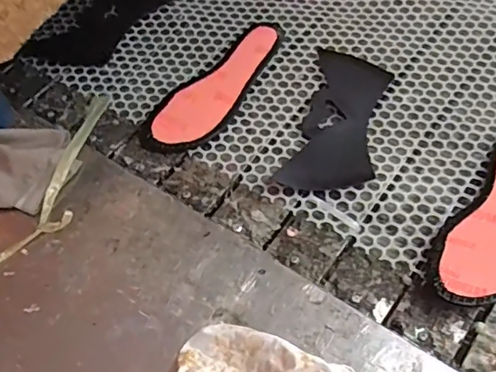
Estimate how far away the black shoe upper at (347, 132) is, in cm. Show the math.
Endpoints: (362, 59), (315, 191)
Actual size: about 15.7 cm
Size in the image = sqrt((362 - 315)^2 + (191 - 59)^2) = 140 px
Focal length: about 510 px
Depth = focal length * actual size / size in the image = 510 * 15.7 / 140 = 57.2 cm
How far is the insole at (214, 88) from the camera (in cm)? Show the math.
Endpoints: (143, 145), (281, 33)
Actual size: about 20.8 cm
Size in the image = sqrt((281 - 143)^2 + (145 - 33)^2) = 178 px
Depth = focal length * actual size / size in the image = 510 * 20.8 / 178 = 59.6 cm
